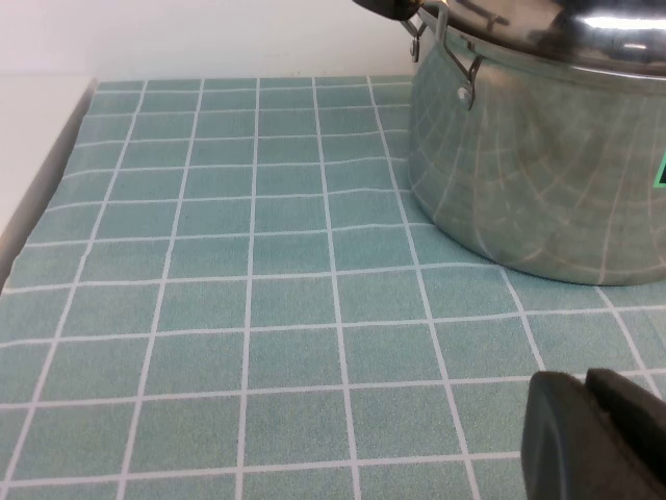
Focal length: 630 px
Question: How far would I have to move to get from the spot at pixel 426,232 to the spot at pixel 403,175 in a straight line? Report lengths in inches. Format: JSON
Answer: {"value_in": 2.7}

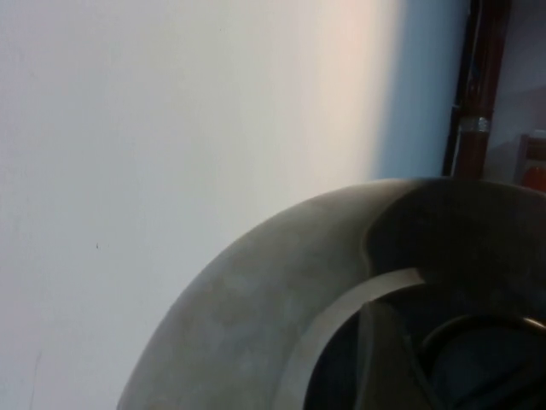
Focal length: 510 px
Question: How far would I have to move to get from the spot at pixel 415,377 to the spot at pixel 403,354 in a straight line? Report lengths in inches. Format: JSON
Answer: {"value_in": 0.3}

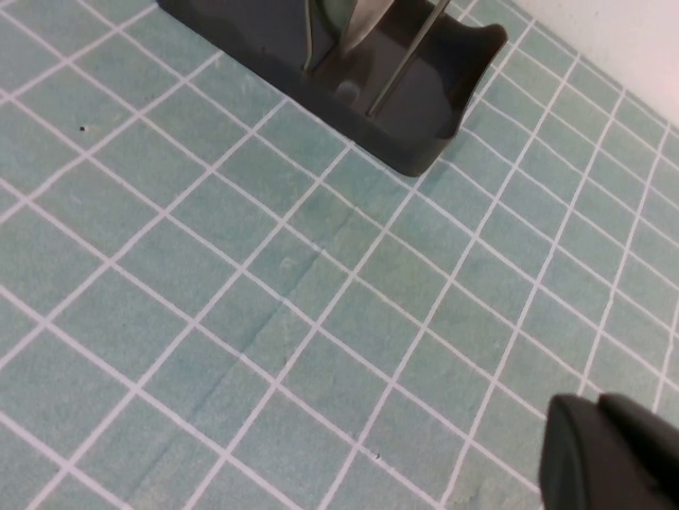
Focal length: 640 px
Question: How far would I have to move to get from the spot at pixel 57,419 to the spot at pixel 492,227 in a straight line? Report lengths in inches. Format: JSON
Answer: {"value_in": 10.6}

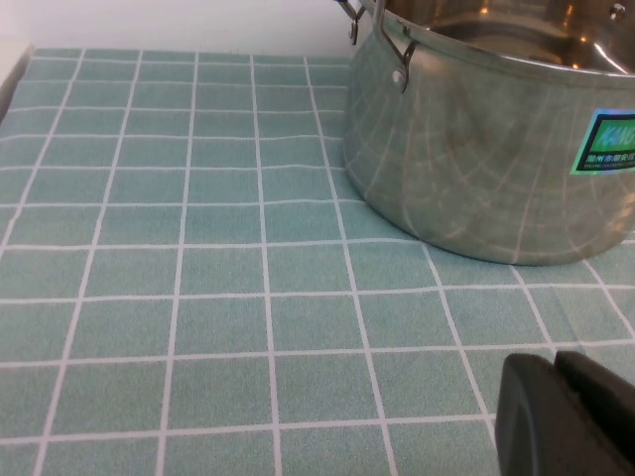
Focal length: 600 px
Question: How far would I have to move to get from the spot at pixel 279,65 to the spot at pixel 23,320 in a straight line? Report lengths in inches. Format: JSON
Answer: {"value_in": 13.6}

